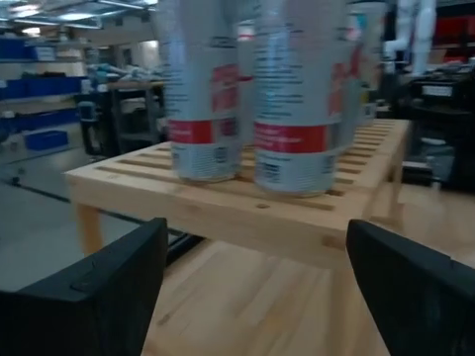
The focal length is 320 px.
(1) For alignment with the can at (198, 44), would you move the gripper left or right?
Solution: Left
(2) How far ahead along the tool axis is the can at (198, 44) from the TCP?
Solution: 128 millimeters
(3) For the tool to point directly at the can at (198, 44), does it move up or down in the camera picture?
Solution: Up
